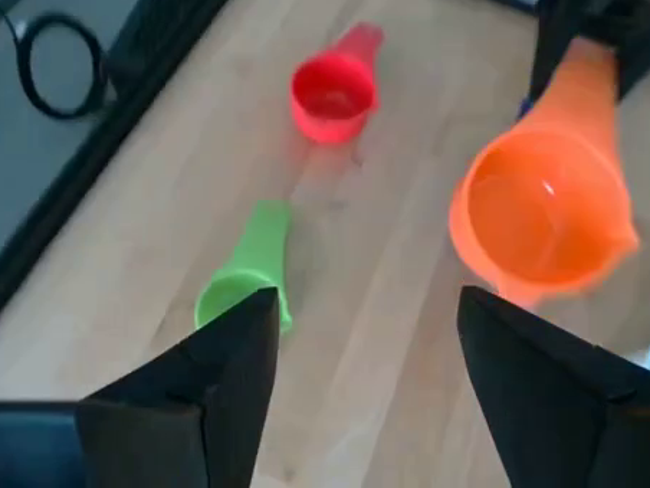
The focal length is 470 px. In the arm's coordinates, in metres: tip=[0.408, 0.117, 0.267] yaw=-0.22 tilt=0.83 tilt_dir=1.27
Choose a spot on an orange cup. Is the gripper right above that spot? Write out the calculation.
Orange cup: pixel (542, 213)
Spot straight below the gripper: (312, 424)
Gap right in the image ~ 0.110 m
Gap up in the image ~ 0.087 m
Image right, in the arm's axes = (cos(yaw), sin(yaw)) = (cos(-0.22), sin(-0.22)) = (0.976, -0.218)
Image up, in the arm's axes = (-sin(yaw), cos(yaw)) = (0.218, 0.976)
Move = gap right * image right + gap up * image up = 0.110 * (0.976, -0.218) + 0.087 * (0.218, 0.976) = (0.126, 0.061) m
New position = tip + move = (0.408, 0.117) + (0.126, 0.061) = (0.534, 0.178) m
Distance to move = sqrt(0.126**2 + 0.061**2) = 0.140 m
Lined up (within 0.02 m)? 0.140 >= 0.02, so no
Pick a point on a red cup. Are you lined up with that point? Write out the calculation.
Red cup: pixel (334, 87)
Spot straight below the gripper: (312, 424)
Gap right in the image ~ 0.013 m
Gap up in the image ~ 0.291 m
Image right, in the arm's axes = (cos(yaw), sin(yaw)) = (cos(-0.22), sin(-0.22)) = (0.976, -0.218)
Image up, in the arm's axes = (-sin(yaw), cos(yaw)) = (0.218, 0.976)
Move = gap right * image right + gap up * image up = 0.013 * (0.976, -0.218) + 0.291 * (0.218, 0.976) = (0.076, 0.281) m
New position = tip + move = (0.408, 0.117) + (0.076, 0.281) = (0.484, 0.398) m
Distance to move = sqrt(0.076**2 + 0.281**2) = 0.291 m
Lined up (within 0.02 m)? 0.291 >= 0.02, so no
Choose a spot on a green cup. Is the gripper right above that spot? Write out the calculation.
Green cup: pixel (250, 272)
Spot straight below the gripper: (312, 424)
Gap right in the image ~ -0.051 m
Gap up in the image ~ 0.103 m
Image right, in the arm's axes = (cos(yaw), sin(yaw)) = (cos(-0.22), sin(-0.22)) = (0.976, -0.218)
Image up, in the arm's axes = (-sin(yaw), cos(yaw)) = (0.218, 0.976)
Move = gap right * image right + gap up * image up = -0.051 * (0.976, -0.218) + 0.103 * (0.218, 0.976) = (-0.027, 0.112) m
New position = tip + move = (0.408, 0.117) + (-0.027, 0.112) = (0.381, 0.229) m
Distance to move = sqrt((-0.027)**2 + 0.112**2) = 0.115 m
Lined up (within 0.02 m)? 0.115 >= 0.02, so no
